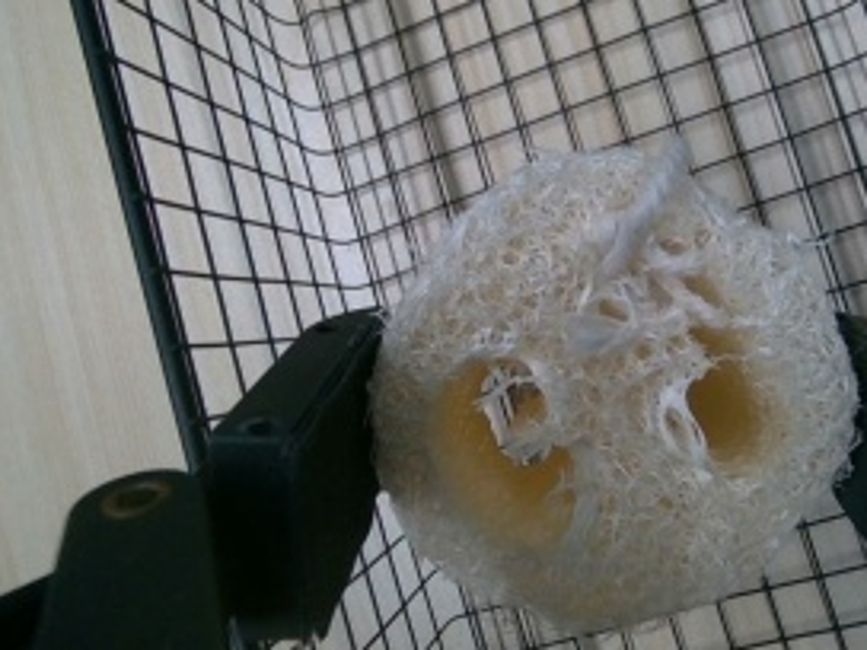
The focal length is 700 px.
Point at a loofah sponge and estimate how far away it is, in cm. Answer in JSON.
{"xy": [613, 383], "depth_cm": 7.2}
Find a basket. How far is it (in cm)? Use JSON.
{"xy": [345, 65], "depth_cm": 19.6}
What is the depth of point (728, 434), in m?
0.076
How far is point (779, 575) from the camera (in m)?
0.172
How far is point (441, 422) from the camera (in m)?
0.076
